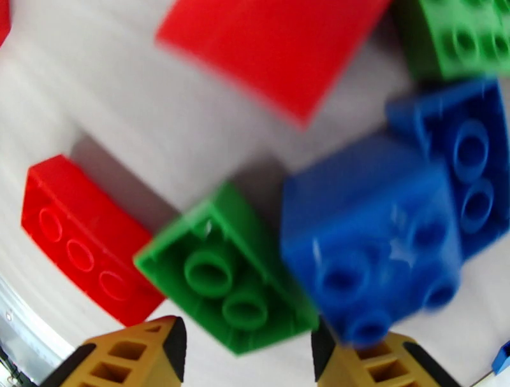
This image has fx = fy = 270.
The vertical direction in the image that takes the gripper away from the upside-down green brick at (226, 280) is down.
Pushing the blue square brick at (370, 254) to the upside-down green brick at (226, 280) moves it, in depth from the camera, farther
The upside-down green brick at (226, 280) sits, compared with the blue square brick at (370, 254), to the left in the photo.
